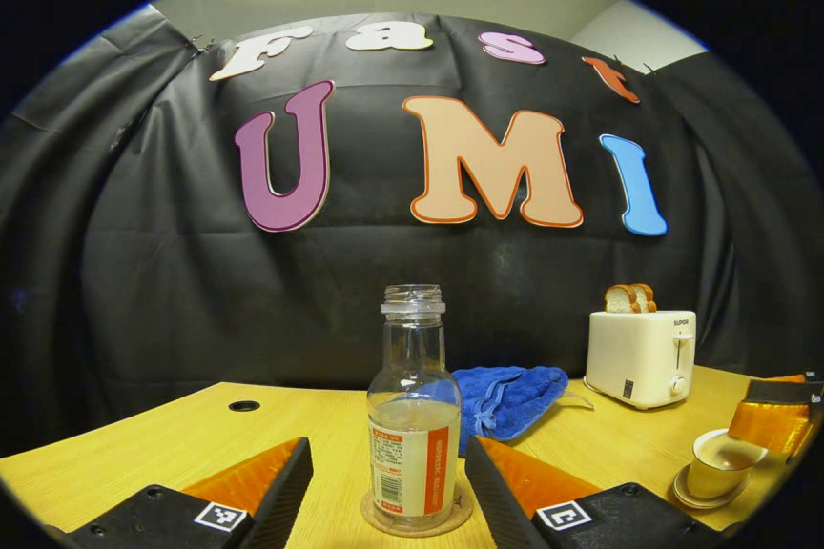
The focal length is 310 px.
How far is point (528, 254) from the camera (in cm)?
51.1
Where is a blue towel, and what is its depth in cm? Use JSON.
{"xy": [510, 394], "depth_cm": 35.0}
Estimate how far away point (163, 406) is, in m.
0.383
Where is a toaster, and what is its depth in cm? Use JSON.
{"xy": [642, 341], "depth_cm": 31.3}
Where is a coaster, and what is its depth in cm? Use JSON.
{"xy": [463, 498], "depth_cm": 19.2}
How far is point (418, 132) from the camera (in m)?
0.500
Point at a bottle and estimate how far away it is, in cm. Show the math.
Location: (413, 389)
Endpoints: (368, 407), (460, 407)
Size in pixels = 460 - 368 = 92 px
Real size ~ 5.1 cm
Distance from the camera = focal length * real size / size in pixels = 310 * 5.1 / 92 = 17.2 cm
